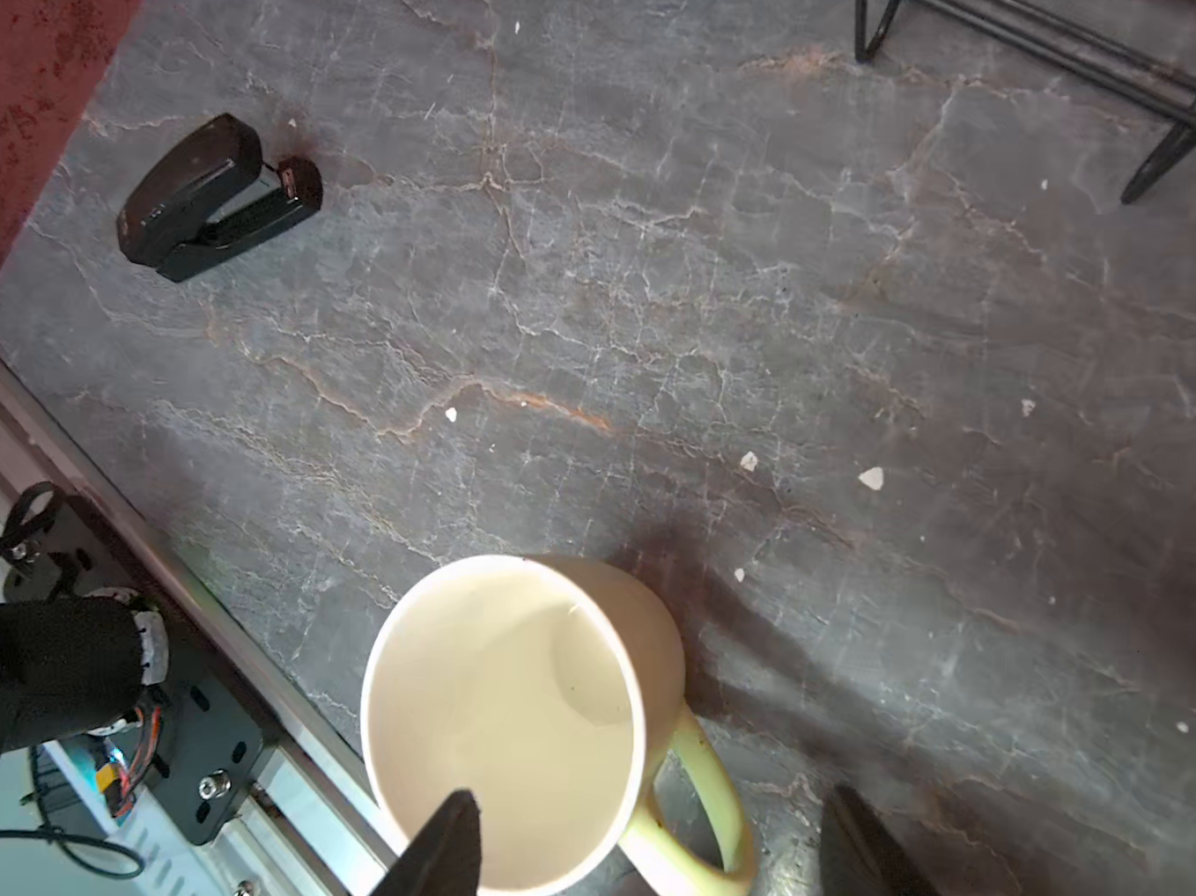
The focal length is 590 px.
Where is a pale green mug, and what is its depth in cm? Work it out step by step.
Pixel: (502, 723)
Opposite edges: (361, 710), (712, 747)
Apparent size = √((712 − 361)² + (747 − 710)²) = 353 px
Real size ≈ 11.6 cm
Depth = focal length × real size / apparent size = 590 × 11.6 / 353 = 19.4 cm
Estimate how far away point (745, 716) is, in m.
0.240
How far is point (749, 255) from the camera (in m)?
0.255
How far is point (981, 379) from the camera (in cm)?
22.7
